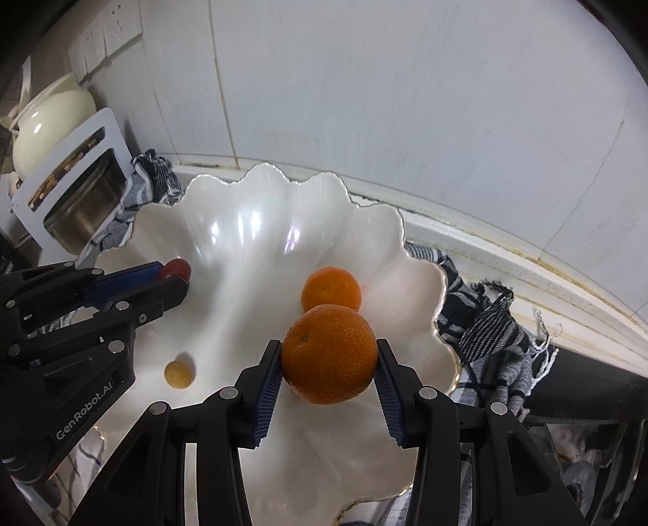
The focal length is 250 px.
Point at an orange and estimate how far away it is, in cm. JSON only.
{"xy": [329, 351], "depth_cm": 9.2}
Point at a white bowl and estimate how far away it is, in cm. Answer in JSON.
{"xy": [253, 238], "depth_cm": 22.0}
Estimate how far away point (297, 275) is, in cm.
21.6
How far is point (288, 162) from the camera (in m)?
0.224
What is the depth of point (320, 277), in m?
0.177
